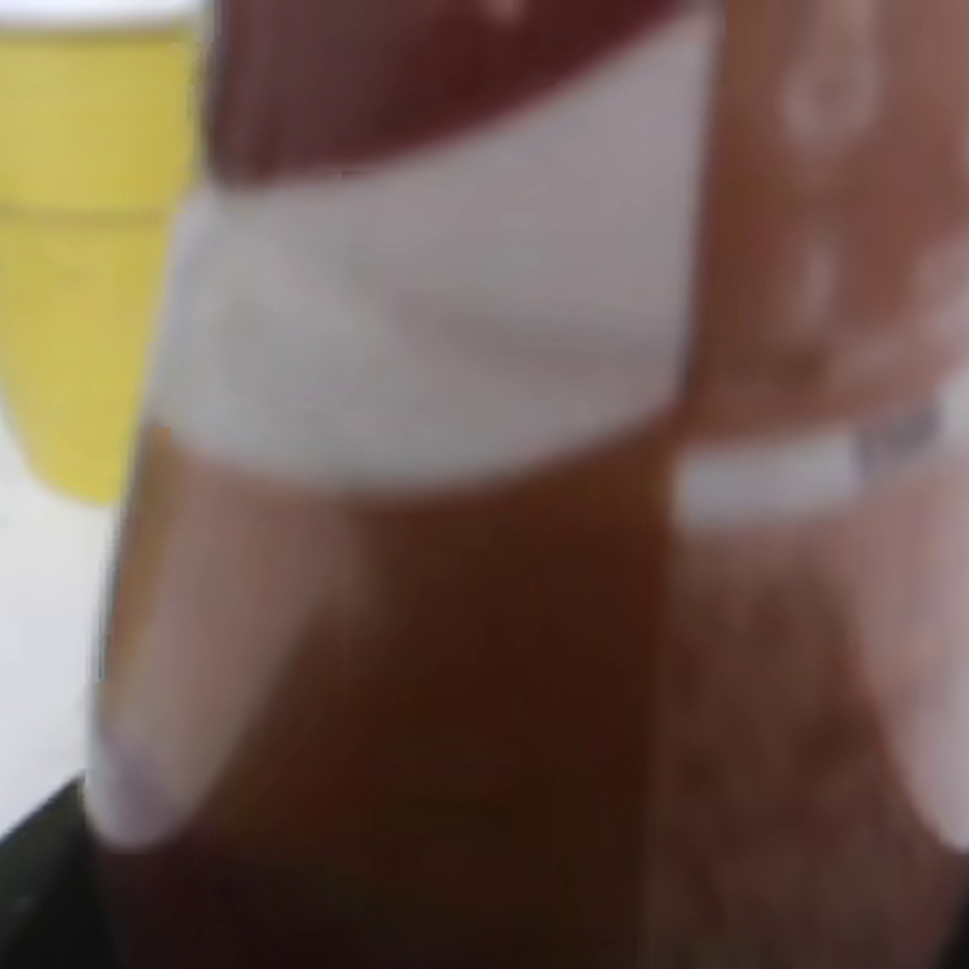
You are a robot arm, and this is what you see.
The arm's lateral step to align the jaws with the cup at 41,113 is 5.0 centimetres to the left.
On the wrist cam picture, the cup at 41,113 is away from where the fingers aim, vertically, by 6.1 centimetres up.
